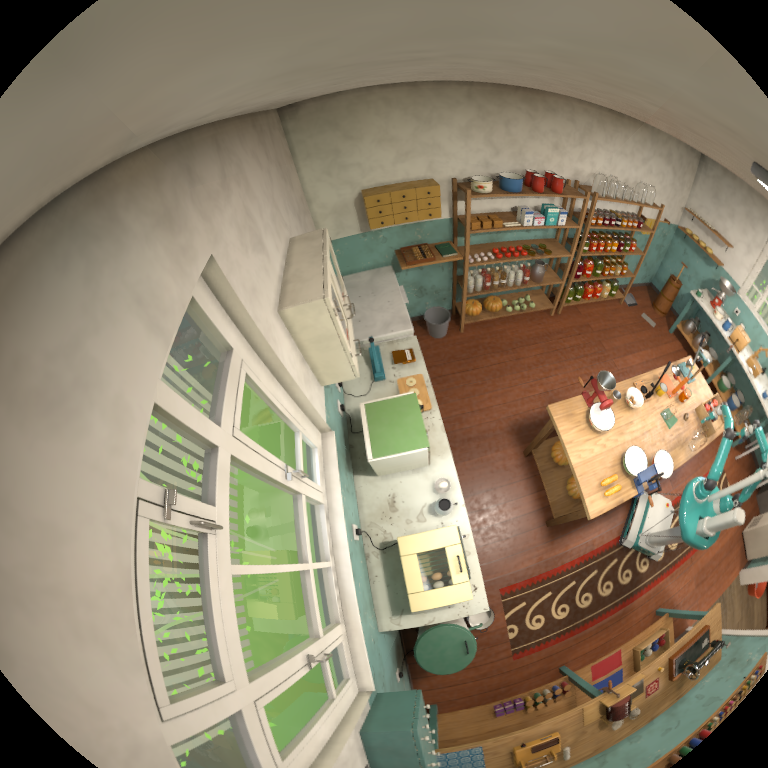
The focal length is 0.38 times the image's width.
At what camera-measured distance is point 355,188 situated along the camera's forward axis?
193.9 cm

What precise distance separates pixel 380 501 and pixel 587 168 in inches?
136.21

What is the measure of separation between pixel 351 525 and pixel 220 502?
93.6 centimetres

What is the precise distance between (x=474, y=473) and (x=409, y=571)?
130.9 centimetres

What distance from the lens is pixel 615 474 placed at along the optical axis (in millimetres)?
1319

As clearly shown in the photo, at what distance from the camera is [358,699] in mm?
653

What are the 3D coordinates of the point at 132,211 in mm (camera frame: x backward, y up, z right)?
(-287, 287, -418)

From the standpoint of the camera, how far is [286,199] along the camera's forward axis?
4.387ft

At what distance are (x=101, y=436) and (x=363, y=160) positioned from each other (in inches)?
92.21

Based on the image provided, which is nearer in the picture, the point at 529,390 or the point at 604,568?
the point at 604,568

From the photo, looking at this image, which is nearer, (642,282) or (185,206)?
(185,206)

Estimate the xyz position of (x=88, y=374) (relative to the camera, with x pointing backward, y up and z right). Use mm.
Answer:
(-219, 12, -359)

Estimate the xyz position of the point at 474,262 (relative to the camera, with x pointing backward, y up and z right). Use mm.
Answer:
(-2374, 1102, 821)

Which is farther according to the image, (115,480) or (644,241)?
(644,241)

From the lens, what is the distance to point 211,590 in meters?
0.377

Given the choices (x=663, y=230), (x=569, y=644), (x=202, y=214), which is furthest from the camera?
(x=663, y=230)

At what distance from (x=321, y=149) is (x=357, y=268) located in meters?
1.204

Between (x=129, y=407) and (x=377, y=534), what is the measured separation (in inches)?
56.77

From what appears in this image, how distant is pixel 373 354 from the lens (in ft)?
6.452

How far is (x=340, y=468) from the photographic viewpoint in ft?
4.625

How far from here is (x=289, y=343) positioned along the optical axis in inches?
41.74

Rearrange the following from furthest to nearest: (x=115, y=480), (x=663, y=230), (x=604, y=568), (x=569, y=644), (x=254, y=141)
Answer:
(x=663, y=230)
(x=604, y=568)
(x=569, y=644)
(x=254, y=141)
(x=115, y=480)

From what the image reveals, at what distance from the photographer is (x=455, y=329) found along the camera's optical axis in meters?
3.170
